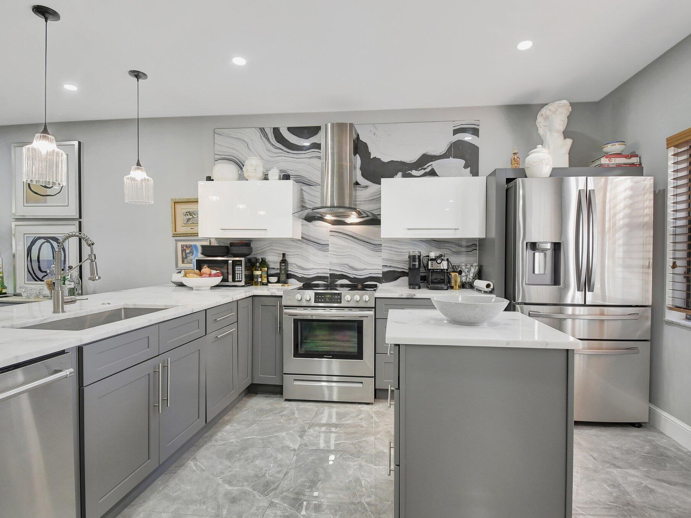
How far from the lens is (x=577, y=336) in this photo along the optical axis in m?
2.49

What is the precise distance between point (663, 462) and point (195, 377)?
2.99 meters

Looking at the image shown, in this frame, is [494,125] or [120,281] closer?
[494,125]

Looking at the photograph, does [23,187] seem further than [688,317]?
Yes

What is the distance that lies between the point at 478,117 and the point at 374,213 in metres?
1.41

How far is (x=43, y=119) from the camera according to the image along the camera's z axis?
13.1 ft

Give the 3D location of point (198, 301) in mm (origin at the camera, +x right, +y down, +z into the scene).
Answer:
(-1007, 296, 2388)

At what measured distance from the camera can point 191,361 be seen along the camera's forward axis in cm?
222

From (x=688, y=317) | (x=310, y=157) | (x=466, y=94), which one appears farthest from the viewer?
(x=310, y=157)

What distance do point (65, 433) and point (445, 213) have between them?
2.85 metres

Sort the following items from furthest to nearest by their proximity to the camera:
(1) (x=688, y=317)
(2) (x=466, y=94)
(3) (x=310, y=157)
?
(3) (x=310, y=157) > (2) (x=466, y=94) > (1) (x=688, y=317)

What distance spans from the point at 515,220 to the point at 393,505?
82.6 inches

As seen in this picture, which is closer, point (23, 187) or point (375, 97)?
point (375, 97)

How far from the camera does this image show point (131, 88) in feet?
10.2

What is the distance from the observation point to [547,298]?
2.53m

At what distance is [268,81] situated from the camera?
115 inches

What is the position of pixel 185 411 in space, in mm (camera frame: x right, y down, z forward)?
(-978, 940, 2140)

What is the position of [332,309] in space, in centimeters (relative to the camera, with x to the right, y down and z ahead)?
(-10, 45, 299)

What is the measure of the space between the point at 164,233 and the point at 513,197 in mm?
3573

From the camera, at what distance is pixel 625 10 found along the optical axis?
1917 millimetres

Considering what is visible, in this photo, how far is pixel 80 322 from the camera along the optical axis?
6.96ft

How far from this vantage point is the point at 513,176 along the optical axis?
276cm

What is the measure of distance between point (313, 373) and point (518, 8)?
299cm
